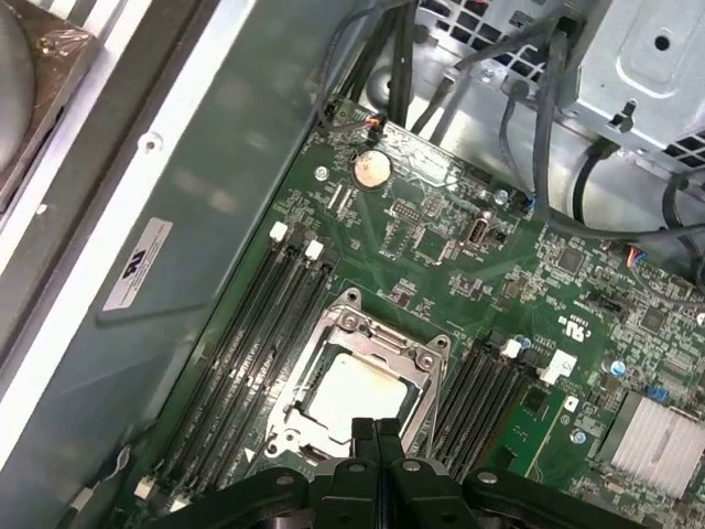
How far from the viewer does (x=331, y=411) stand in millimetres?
231

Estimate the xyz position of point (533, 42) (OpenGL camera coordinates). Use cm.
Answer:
(9.3, 11.5, -21.9)

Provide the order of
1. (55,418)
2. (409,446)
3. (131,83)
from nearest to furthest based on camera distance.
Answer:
(131,83) → (55,418) → (409,446)

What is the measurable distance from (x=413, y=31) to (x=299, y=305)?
6.81 inches

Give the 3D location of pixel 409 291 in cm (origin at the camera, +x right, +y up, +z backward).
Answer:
(3.3, -1.2, -24.1)

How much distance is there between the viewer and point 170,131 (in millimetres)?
91

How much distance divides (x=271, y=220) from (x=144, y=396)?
4.28 inches

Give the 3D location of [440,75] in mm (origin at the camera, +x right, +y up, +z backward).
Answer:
(54, 116, -261)

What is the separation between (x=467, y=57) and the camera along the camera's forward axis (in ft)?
0.828

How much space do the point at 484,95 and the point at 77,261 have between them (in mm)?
241

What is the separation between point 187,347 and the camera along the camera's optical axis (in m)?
0.232

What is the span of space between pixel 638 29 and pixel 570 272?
0.406 feet

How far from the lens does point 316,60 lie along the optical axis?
0.634ft

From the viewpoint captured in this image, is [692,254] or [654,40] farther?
[692,254]

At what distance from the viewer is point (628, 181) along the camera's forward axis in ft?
0.856

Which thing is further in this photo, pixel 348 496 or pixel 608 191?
pixel 608 191

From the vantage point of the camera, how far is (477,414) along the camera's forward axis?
0.239m

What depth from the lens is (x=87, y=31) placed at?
0.258m

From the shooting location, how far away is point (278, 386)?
236mm

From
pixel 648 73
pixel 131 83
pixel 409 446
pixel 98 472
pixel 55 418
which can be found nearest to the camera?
pixel 131 83

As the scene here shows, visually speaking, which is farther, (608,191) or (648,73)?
(608,191)

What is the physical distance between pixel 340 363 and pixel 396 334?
33 millimetres

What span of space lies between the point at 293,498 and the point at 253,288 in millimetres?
148
